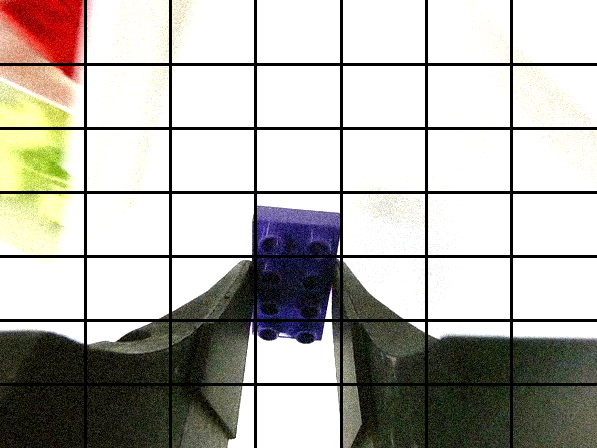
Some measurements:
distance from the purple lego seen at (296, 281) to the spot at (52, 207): 184 millimeters.
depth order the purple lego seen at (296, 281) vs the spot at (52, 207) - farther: The spot at (52, 207).
